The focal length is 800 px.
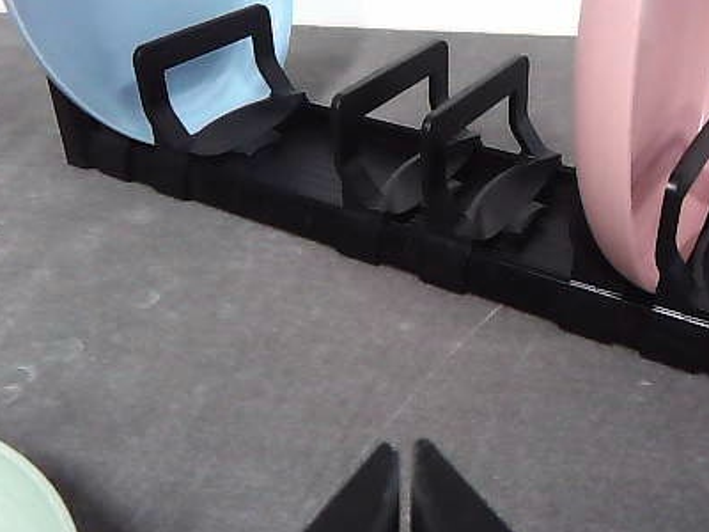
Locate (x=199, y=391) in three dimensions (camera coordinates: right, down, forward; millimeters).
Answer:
(-60, 48, 314)

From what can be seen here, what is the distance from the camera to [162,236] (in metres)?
0.412

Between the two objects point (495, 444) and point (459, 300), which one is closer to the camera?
point (495, 444)

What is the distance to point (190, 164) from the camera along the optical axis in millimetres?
436

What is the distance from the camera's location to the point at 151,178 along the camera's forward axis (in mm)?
453

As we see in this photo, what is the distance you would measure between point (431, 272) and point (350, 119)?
80 mm

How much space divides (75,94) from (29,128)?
13.7 cm

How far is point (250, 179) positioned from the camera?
1.359 feet

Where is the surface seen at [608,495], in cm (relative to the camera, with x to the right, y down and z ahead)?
(8.6, 7.7, 26.5)

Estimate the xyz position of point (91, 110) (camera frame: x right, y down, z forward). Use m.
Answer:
(-0.133, -0.079, 0.418)

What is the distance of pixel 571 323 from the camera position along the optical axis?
33.9cm

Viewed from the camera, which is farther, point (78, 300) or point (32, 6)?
point (32, 6)

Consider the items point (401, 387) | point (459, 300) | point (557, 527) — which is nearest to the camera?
point (557, 527)

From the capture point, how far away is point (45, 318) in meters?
0.356

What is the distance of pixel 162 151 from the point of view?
44.2 centimetres

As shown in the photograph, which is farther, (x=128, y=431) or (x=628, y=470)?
(x=128, y=431)

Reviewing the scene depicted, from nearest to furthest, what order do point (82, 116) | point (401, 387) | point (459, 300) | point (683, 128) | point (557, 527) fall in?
point (557, 527) < point (401, 387) < point (459, 300) < point (683, 128) < point (82, 116)

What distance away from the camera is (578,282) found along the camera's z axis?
1.083ft

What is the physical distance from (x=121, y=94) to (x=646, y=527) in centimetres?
34.3

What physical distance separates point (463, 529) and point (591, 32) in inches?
7.83

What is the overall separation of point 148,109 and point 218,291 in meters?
0.124

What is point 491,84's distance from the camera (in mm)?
384

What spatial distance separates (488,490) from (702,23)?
0.253m
